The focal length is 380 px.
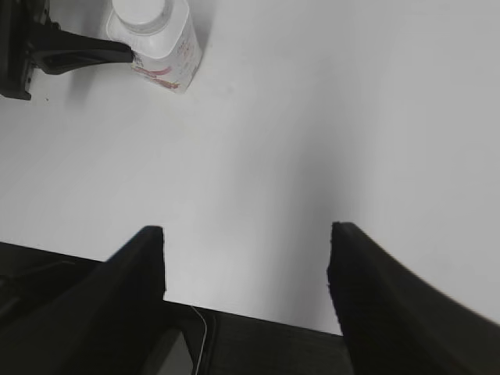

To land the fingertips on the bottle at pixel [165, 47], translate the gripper 6.1 centimetres to the left, 3.8 centimetres up and 21.8 centimetres forward.
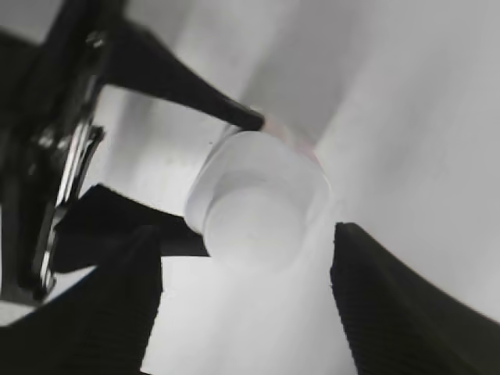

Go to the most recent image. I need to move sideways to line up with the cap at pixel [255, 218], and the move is 0.3 centimetres to the right.
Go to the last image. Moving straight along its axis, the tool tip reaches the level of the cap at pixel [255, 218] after 2.3 centimetres.
